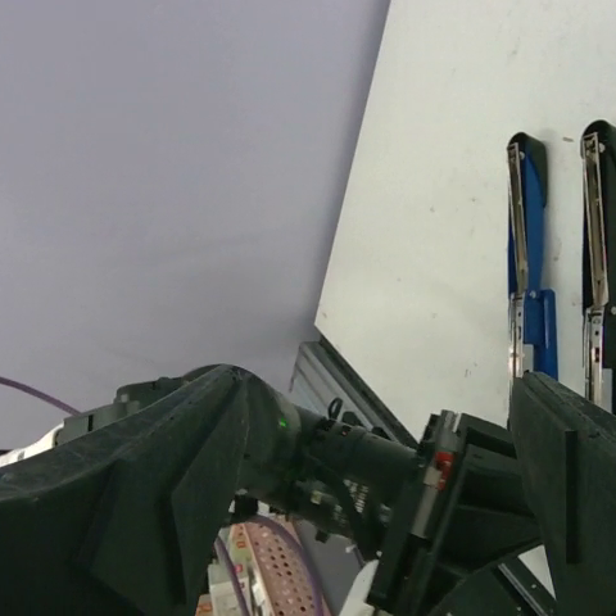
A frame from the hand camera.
How far to go forward till I'm level with the blue stapler in centimetres? Leave out the unit. Answer: 22.2
Need to know: does aligning with the blue stapler require a leftward move of the jaws? Answer: nope
